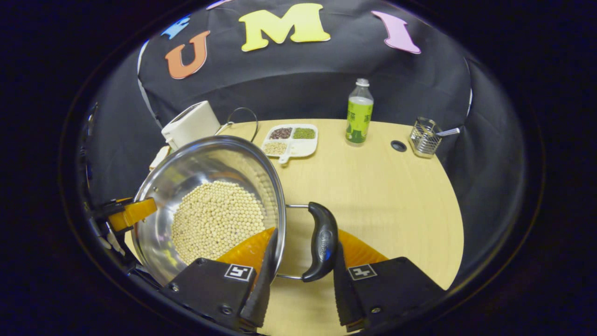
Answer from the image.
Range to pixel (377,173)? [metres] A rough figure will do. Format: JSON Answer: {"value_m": 0.34}
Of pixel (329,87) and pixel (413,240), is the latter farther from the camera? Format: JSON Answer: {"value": false}
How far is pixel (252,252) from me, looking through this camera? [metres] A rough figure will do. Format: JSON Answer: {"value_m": 0.09}
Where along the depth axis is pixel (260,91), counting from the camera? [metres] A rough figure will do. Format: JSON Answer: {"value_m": 0.55}
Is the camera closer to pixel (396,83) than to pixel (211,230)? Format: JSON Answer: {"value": false}
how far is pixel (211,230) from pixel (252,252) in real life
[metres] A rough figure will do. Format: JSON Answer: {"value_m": 0.14}
